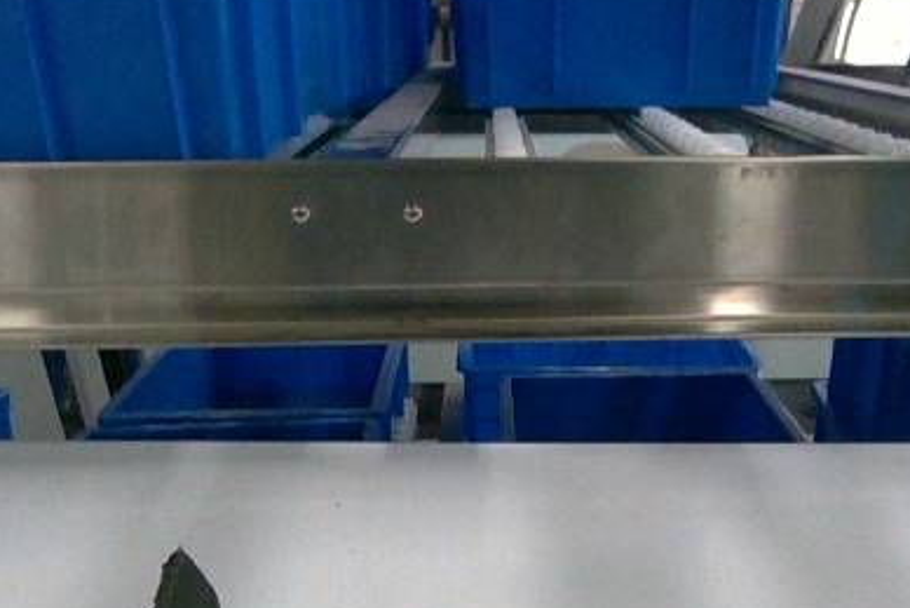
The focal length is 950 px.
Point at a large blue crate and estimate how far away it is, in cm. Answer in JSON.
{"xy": [575, 15], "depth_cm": 93.0}
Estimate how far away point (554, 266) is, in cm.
50.7
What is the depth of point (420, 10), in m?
1.042
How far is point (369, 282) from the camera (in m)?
0.499
